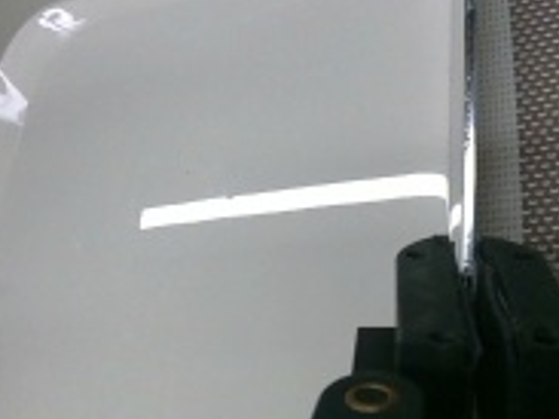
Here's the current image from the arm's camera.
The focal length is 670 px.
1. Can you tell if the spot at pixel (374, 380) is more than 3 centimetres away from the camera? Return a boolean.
true
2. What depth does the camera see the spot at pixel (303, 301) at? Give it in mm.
126 millimetres
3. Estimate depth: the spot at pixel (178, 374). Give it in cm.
13.5 centimetres
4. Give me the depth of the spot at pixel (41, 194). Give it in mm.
186 millimetres
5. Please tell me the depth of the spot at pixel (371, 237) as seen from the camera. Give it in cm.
12.3 centimetres
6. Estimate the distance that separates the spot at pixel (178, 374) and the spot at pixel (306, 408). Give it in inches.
1.3 inches
